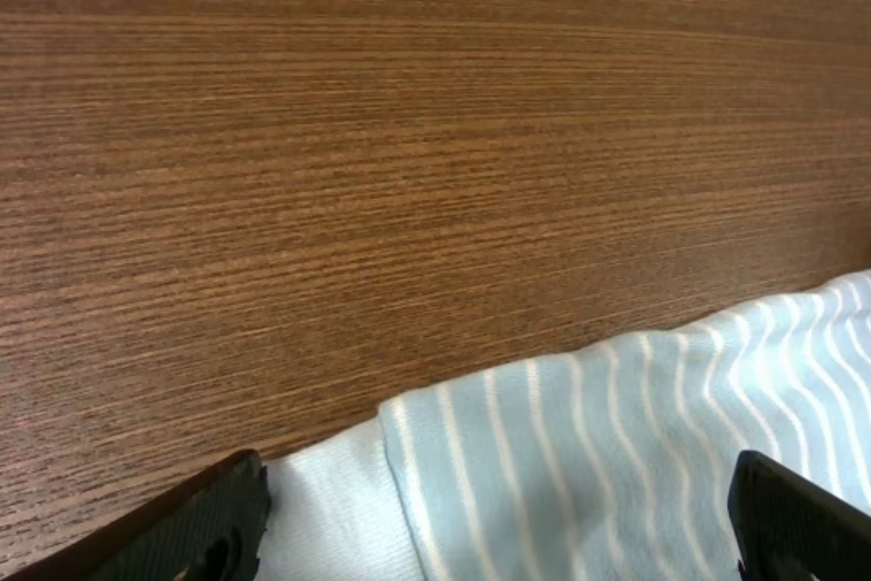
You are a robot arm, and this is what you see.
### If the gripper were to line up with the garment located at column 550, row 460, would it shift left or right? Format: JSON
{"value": "right"}

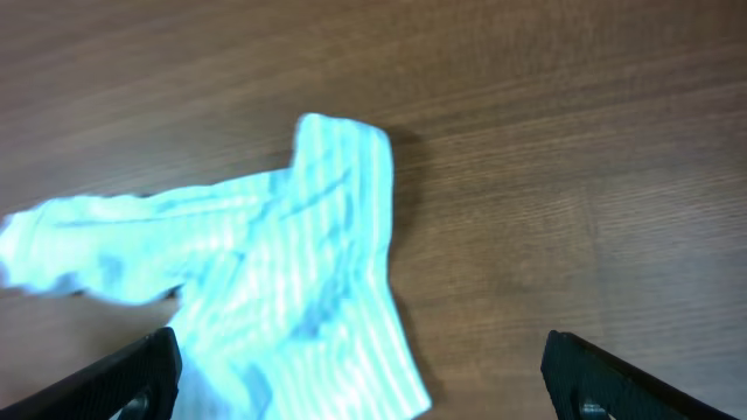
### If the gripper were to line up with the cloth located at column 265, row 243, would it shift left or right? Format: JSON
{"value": "left"}

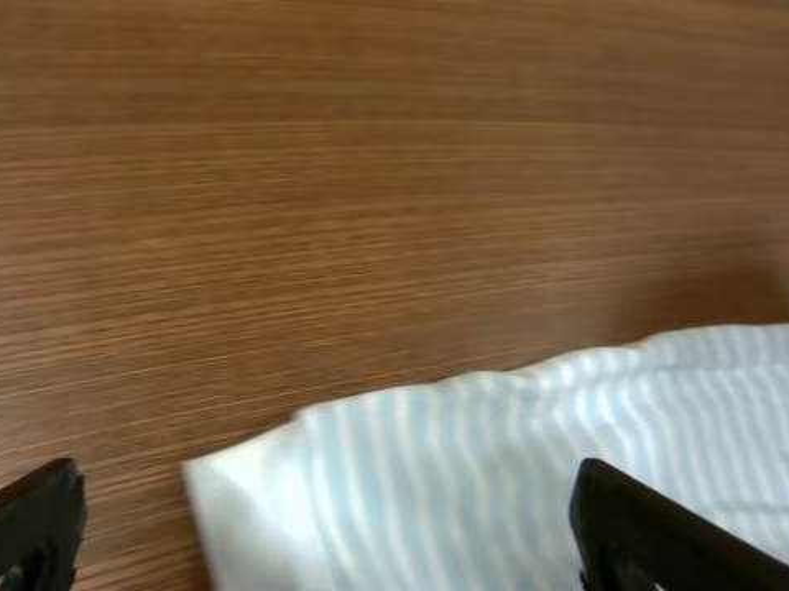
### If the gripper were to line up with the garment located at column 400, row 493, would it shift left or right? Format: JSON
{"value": "right"}

